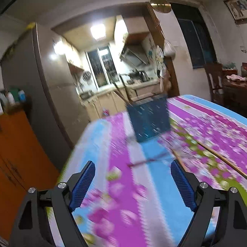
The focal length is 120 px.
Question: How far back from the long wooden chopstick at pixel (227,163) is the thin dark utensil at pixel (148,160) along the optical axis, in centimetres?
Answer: 12.7

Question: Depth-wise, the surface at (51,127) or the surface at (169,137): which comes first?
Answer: surface at (169,137)

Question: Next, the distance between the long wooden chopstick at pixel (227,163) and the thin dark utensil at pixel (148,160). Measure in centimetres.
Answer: 22.1

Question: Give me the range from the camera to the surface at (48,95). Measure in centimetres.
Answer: 75.2

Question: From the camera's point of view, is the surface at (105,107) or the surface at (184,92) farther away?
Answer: surface at (105,107)

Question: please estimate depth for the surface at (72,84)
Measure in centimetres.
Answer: 119.9

